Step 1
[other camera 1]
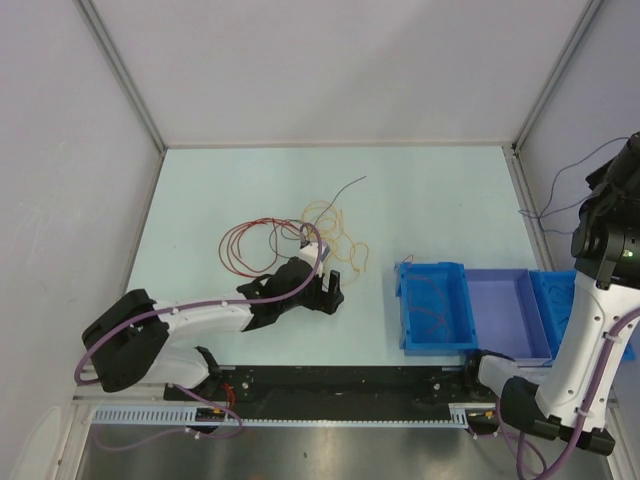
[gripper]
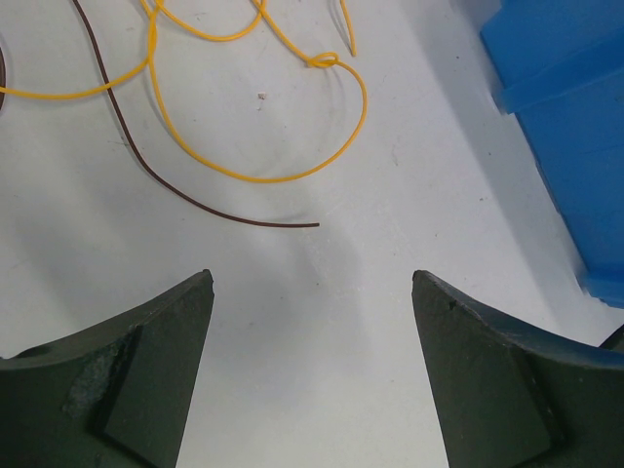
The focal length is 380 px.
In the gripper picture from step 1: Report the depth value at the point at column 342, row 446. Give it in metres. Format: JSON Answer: {"estimate_m": 0.204}
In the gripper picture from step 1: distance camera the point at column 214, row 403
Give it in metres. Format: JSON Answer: {"estimate_m": 0.185}
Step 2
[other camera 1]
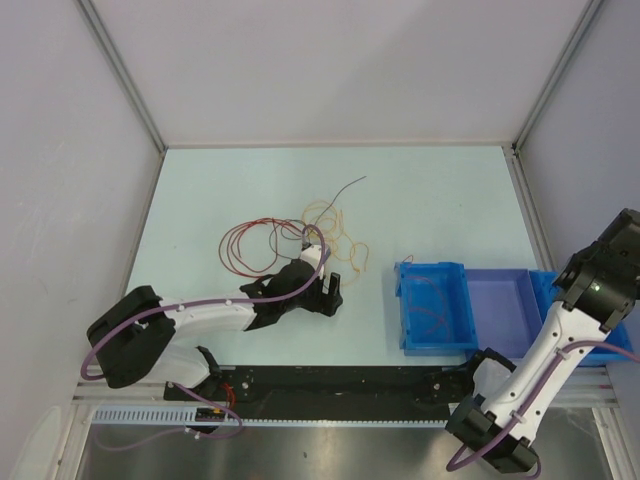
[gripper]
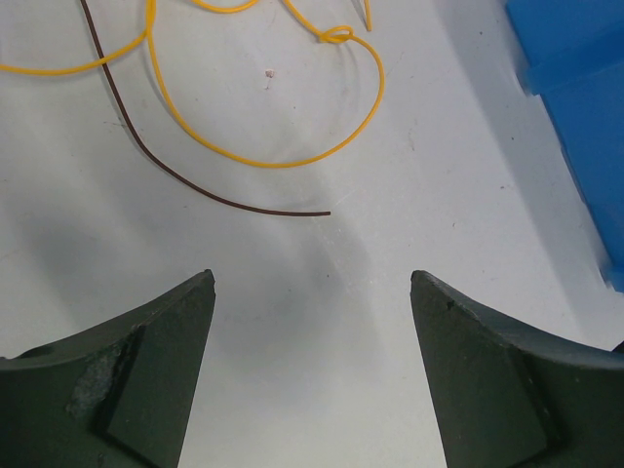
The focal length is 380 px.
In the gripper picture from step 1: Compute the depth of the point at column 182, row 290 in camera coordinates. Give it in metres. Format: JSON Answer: {"estimate_m": 0.124}
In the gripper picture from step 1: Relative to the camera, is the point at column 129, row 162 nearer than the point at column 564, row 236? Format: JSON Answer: {"estimate": true}
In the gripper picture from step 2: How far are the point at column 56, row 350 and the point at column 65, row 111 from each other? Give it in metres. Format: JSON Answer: {"estimate_m": 0.121}
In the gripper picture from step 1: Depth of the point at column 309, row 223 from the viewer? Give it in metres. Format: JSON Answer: {"estimate_m": 0.198}
